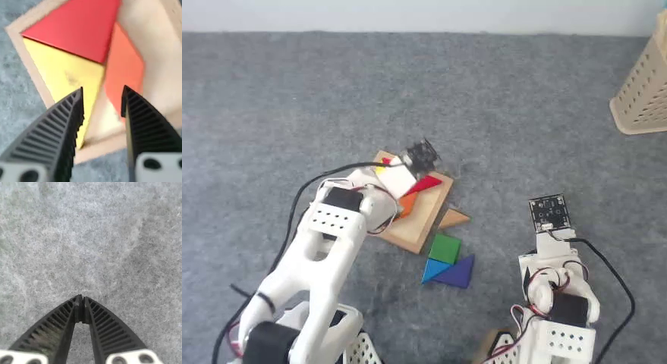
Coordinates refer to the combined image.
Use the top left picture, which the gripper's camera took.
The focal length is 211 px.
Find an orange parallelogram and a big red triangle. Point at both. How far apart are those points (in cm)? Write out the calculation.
Orange parallelogram: pixel (125, 67), depth ~ 14.9 cm
Big red triangle: pixel (82, 27), depth ~ 15.1 cm
Offset across the image ~ 4.2 cm
Depth offset = 15.1 - 14.9 = 0.2 cm
Straight-line distance = sqrt(offset across the image**2 + depth offset**2) = sqrt(4.2**2 + 0.2**2) = 4.2 cm
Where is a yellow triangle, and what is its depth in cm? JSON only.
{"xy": [65, 75], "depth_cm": 16.0}
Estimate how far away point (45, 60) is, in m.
0.163
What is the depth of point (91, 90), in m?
0.156
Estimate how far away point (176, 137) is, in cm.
8.8
